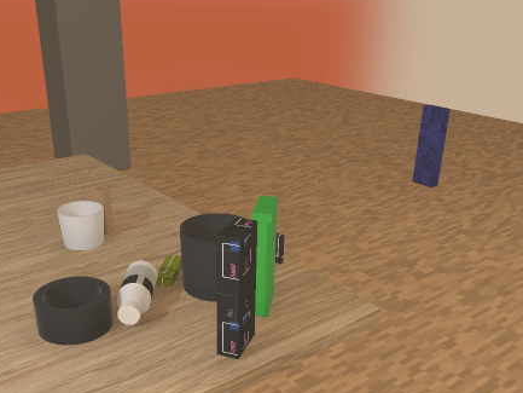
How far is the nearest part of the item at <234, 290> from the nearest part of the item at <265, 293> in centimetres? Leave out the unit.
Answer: 5
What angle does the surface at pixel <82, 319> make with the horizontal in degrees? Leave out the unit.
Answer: 90
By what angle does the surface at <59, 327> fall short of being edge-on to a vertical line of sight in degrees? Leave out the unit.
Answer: 0
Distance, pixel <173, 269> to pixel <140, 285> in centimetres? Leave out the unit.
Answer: 12
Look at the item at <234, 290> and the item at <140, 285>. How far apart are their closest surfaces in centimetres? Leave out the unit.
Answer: 12
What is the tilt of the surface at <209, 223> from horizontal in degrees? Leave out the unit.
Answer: 89
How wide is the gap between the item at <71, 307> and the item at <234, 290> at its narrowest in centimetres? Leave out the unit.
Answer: 16
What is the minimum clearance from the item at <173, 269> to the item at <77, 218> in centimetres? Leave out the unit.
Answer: 14
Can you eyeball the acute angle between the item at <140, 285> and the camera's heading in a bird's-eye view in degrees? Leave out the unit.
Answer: 2
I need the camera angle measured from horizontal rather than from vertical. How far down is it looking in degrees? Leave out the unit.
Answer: 20
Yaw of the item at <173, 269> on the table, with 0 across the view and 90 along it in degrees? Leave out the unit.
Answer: 84
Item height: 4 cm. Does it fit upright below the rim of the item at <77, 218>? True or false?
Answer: True.
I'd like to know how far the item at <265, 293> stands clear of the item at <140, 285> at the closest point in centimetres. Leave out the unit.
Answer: 14
